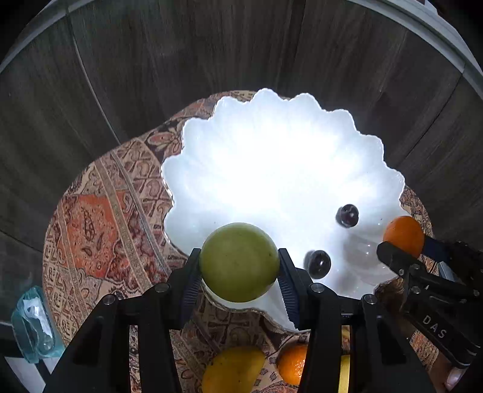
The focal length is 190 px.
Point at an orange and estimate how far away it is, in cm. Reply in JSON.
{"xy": [297, 359], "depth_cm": 12.0}
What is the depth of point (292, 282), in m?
0.079
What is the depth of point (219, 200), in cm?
20.3
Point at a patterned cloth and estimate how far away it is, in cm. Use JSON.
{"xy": [106, 243], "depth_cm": 18.6}
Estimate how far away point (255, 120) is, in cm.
23.4
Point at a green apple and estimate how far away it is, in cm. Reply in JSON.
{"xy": [238, 257], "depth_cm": 8.8}
